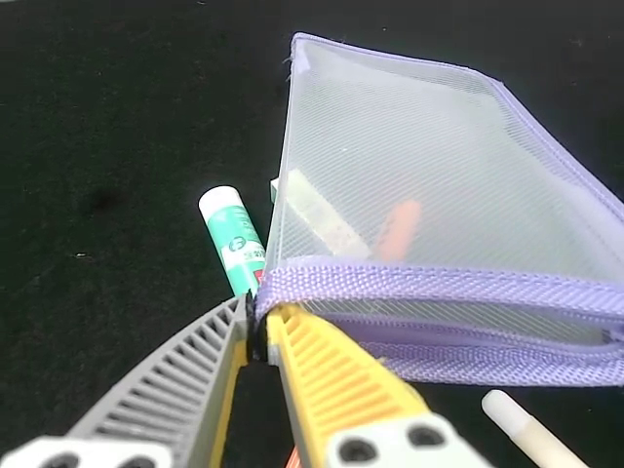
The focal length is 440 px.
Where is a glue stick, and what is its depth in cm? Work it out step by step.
Position in the image: (232, 239)
Edges: (216, 248), (255, 232)
Apparent size = sqrt((255 - 216)^2 + (248 - 232)^2) = 42 px
Physical size ≈ 1.9 cm
Distance = focal length * physical size / apparent size = 440 * 1.9 / 42 = 19.9 cm
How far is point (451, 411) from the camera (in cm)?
17.7
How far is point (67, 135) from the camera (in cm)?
25.1
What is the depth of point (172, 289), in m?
0.202
